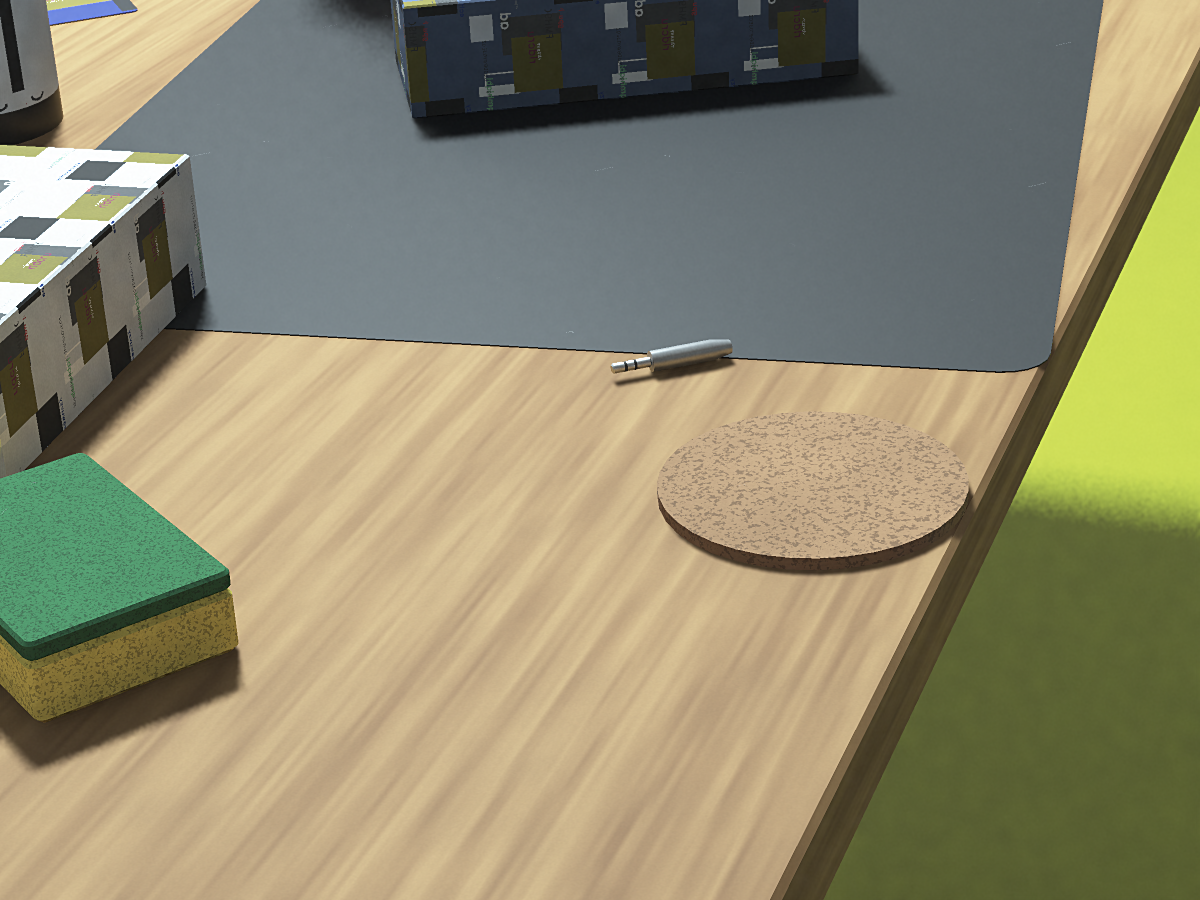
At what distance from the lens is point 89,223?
33.77 inches

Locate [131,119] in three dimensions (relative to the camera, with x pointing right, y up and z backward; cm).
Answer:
(-20.7, 14.6, -111.0)

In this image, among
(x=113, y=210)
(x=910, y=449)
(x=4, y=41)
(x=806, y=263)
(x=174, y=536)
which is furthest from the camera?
(x=4, y=41)

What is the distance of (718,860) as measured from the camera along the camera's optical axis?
610 millimetres

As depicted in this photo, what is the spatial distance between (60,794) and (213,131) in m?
0.499

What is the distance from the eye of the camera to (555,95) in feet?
3.604

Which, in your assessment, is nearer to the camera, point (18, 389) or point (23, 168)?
point (18, 389)

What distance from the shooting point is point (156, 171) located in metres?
0.900

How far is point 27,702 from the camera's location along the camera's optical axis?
26.68 inches

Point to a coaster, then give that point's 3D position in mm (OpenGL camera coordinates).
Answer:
(813, 490), at (65, -12, -767)

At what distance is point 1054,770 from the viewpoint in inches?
71.52

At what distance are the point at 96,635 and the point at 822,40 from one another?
0.542 meters

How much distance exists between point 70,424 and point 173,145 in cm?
26.6

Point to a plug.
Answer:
[677,356]

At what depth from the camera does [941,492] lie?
2.500ft

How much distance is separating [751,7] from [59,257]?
1.254 ft

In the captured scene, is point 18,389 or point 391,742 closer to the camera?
point 391,742

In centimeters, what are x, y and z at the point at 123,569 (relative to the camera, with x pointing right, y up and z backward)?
(-13.3, -3.3, -69.8)

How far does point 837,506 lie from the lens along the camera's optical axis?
0.757m
